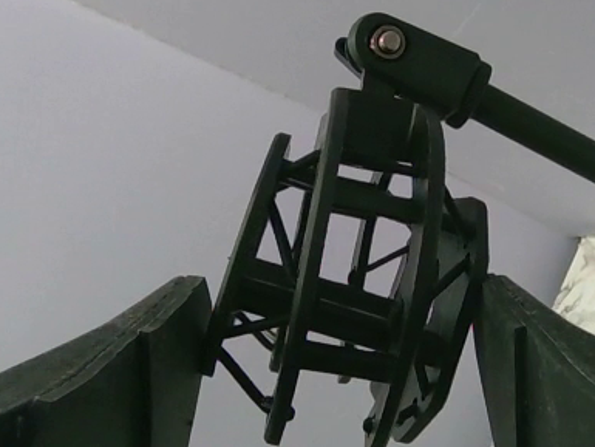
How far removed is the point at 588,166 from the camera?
15.9 cm

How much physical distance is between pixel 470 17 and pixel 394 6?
5.2cm

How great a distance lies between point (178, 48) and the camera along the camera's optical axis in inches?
25.63

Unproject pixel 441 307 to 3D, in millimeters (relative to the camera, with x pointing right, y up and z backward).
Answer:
(34, -20, -141)

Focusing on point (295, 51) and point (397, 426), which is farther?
point (295, 51)

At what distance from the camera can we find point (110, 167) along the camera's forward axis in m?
0.642

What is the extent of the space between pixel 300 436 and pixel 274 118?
0.332 m

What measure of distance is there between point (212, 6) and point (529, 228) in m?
0.401

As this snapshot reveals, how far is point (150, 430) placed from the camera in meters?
0.110

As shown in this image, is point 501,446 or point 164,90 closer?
point 501,446

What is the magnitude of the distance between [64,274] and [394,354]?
570 millimetres

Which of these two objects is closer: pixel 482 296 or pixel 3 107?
pixel 482 296

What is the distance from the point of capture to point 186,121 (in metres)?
0.647

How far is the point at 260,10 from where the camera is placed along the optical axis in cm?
45.9

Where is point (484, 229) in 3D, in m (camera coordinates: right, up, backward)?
(0.043, -0.001, -0.135)

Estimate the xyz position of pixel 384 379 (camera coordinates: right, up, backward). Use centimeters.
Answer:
(1.8, -3.2, -12.5)

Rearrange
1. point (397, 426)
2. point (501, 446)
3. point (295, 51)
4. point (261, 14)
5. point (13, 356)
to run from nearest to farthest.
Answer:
point (501, 446) → point (397, 426) → point (261, 14) → point (295, 51) → point (13, 356)

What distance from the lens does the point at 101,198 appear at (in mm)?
640

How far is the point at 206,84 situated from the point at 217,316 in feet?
1.798

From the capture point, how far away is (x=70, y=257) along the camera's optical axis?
25.07 inches

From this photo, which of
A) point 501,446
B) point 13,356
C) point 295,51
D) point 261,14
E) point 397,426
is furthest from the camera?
point 13,356

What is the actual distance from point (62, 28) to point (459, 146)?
42.2cm

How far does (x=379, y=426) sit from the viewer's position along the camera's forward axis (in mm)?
129
